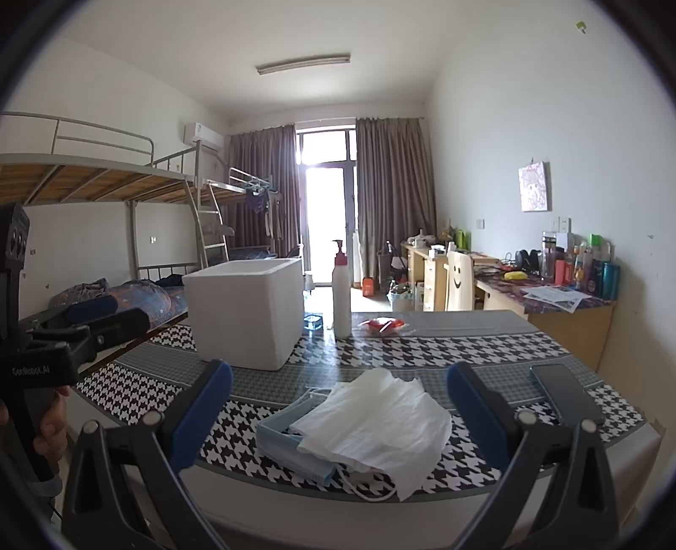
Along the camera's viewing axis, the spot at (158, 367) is 381 millimetres out.
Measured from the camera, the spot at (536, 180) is 1114 millimetres away.
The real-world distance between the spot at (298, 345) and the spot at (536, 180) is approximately 1596 millimetres.
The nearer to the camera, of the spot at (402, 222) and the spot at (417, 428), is the spot at (417, 428).
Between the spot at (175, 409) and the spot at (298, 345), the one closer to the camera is the spot at (175, 409).
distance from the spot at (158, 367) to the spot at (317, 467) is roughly 370 millimetres
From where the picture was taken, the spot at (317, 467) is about 190 millimetres away.
